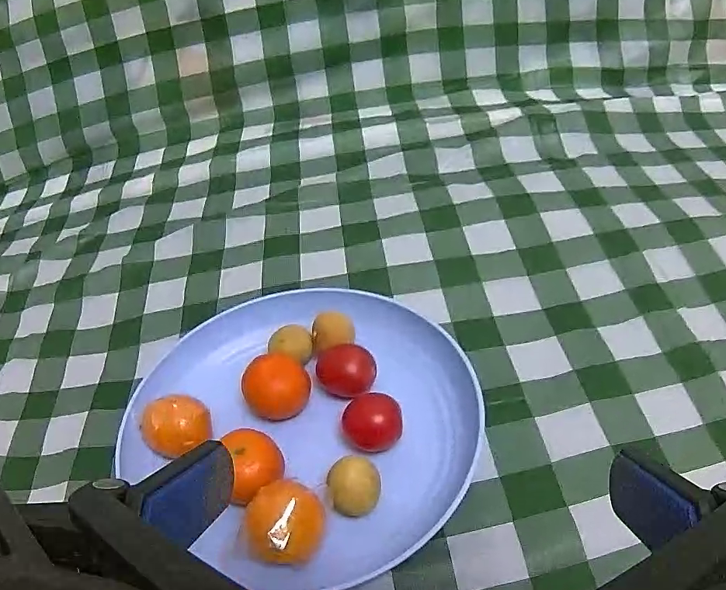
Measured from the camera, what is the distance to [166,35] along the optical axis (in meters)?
0.55

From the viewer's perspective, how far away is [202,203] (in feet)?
1.66

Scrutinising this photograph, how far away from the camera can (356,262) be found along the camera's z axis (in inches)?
16.24

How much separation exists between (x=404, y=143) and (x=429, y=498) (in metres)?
0.35

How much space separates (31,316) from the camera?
0.42m

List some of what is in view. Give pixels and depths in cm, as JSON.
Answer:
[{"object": "light blue plate", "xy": [428, 360], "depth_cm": 32.3}, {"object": "checked cloth", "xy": [661, 259], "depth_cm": 37.5}]

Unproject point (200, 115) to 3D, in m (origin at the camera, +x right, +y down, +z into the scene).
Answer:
(-0.178, -0.193, 0.591)

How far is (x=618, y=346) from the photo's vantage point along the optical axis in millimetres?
329

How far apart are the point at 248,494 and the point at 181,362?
10.8cm

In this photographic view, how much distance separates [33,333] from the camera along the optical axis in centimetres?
40.8

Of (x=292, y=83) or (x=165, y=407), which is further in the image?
(x=292, y=83)

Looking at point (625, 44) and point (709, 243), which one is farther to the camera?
point (625, 44)

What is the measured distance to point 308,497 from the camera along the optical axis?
0.25 metres

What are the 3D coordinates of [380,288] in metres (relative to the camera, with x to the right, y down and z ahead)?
(0.011, -0.004, 0.391)

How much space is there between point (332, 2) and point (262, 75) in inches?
4.18

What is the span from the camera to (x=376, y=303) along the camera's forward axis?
349mm

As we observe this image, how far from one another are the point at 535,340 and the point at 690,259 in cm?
14.2

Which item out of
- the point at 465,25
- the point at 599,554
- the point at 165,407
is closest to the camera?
the point at 599,554
